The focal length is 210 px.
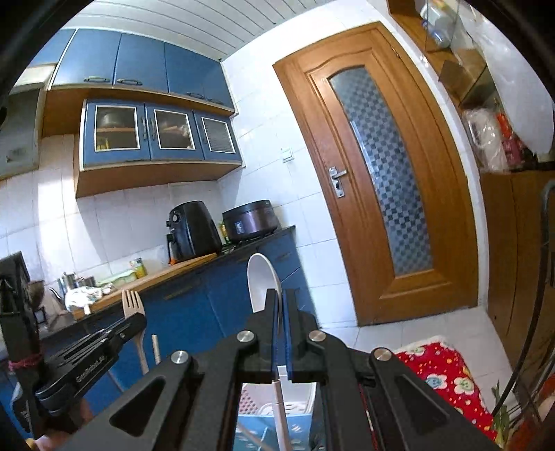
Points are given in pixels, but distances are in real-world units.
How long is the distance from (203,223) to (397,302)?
3.990 ft

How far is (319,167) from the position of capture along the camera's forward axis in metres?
1.193

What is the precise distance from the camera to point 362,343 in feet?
3.719

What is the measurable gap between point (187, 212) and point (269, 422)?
3.187 feet

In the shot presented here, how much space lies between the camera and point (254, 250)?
1.051 metres

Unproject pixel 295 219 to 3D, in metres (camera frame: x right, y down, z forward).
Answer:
(0.109, -0.141, 1.388)

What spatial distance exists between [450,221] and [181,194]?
1.676 metres

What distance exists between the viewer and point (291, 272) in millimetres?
1311

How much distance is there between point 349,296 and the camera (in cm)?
132.5

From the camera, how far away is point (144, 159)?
2.675 feet

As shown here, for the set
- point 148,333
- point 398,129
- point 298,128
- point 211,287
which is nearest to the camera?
point 148,333

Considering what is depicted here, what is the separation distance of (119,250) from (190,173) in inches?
25.83

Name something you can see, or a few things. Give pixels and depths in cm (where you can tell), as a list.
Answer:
- wooden fork (134, 307): 18.1 cm
- red flowered tablecloth (447, 378)
- white spoon (262, 281)
- light-blue utensil holder (298, 428)

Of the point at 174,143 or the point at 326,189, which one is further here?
the point at 326,189

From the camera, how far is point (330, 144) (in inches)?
44.30

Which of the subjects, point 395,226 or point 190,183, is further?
point 190,183

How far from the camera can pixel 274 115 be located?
4.142ft

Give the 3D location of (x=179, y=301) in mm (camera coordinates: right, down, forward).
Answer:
(-341, 209, 658)
